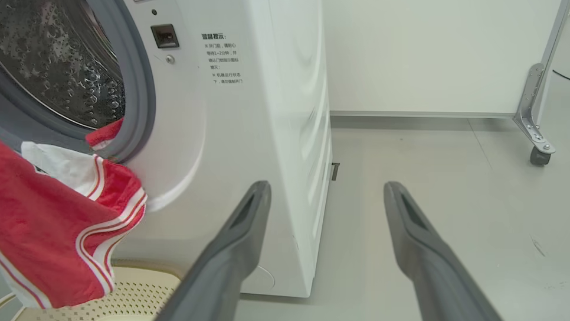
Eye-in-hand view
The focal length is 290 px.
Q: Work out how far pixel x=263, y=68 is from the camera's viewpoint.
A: 28.5 cm
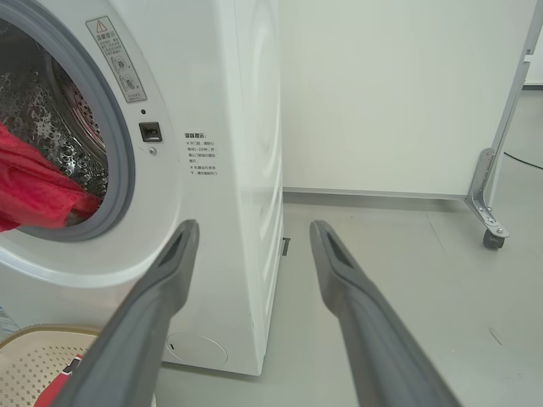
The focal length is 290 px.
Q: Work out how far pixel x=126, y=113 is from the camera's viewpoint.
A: 29.8 cm
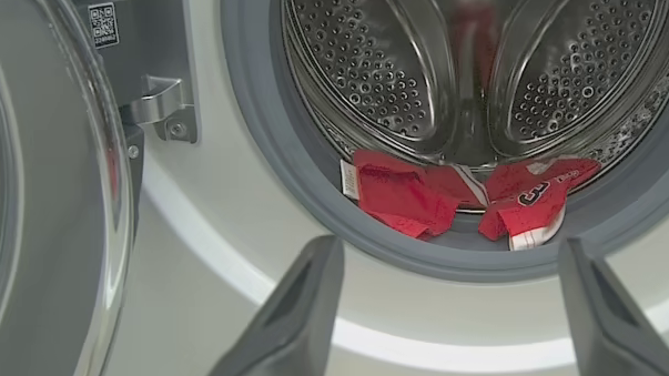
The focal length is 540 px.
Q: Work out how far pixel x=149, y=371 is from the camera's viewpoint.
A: 49.0 cm
